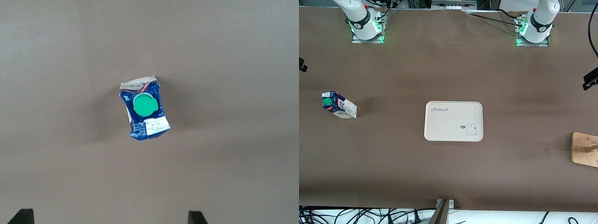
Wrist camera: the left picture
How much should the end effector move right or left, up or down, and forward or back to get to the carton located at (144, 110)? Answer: Right: 32 millimeters / up: 52 millimeters / forward: 219 millimeters
